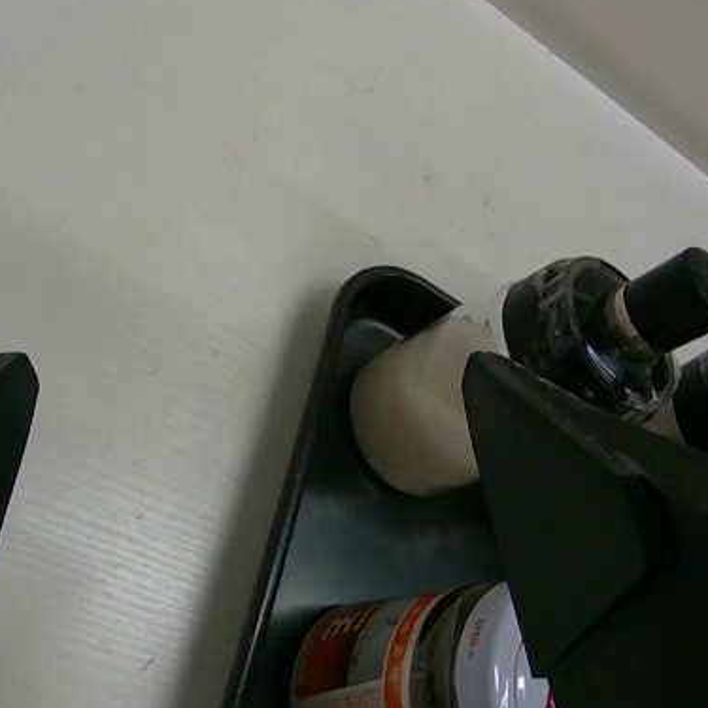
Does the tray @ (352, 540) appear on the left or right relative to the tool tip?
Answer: Right.
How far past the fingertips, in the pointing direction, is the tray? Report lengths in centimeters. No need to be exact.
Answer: About 2 cm.
